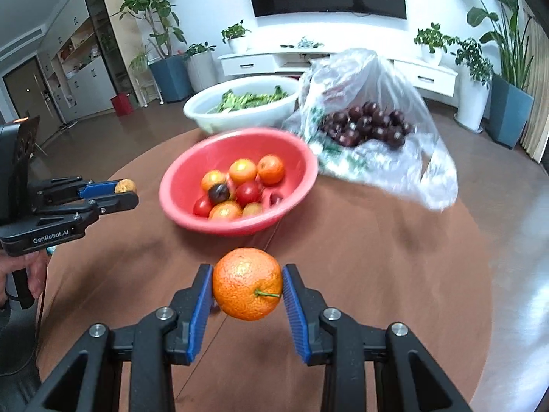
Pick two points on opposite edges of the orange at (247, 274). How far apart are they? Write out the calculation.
True size ≈ 3.8 cm
Endpoints: (247, 247), (247, 321)
Apparent size = 321 - 247 = 74 px
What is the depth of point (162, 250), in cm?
28.1
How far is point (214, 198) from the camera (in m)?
0.27
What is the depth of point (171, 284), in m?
0.24
